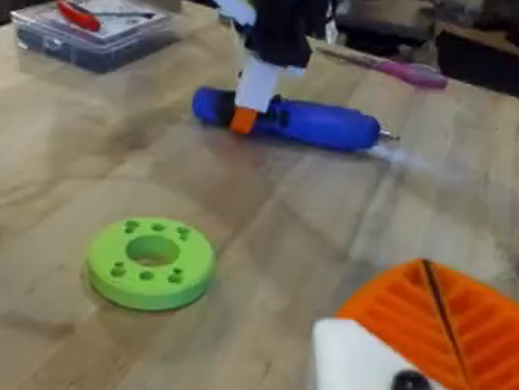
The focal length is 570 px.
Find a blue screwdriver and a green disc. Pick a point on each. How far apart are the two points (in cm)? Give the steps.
Blue screwdriver: at (327, 126), depth: about 61.4 cm
Green disc: at (151, 257), depth: about 42.4 cm
Offset in the image plane: about 20.3 cm
Depth offset = 61.4 - 42.4 = 19.0 cm
Straight-line distance = sqrt(offset in the image plane^2 + depth offset^2) = sqrt(20.3^2 + 19.0^2) = 27.8 cm
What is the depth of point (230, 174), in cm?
55.1
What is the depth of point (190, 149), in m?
0.58
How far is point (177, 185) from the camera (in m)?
0.52
